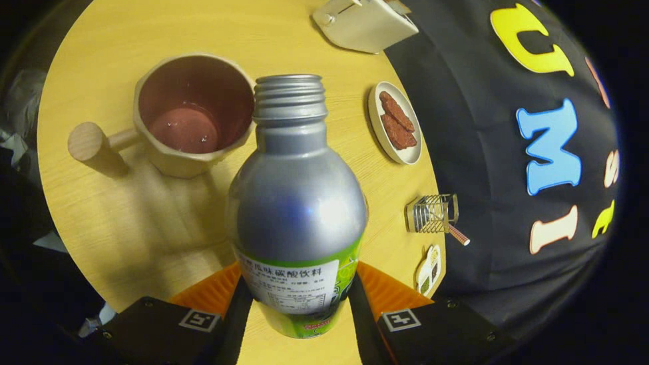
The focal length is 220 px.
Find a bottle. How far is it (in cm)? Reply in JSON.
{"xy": [298, 196], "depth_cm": 7.3}
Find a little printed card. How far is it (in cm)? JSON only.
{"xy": [429, 269], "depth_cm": 43.6}
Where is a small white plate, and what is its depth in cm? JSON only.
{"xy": [376, 122], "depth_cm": 36.9}
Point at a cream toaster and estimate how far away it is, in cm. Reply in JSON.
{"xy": [363, 18], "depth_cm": 28.2}
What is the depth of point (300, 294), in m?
0.09
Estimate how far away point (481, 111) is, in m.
0.48
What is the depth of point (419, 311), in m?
0.07
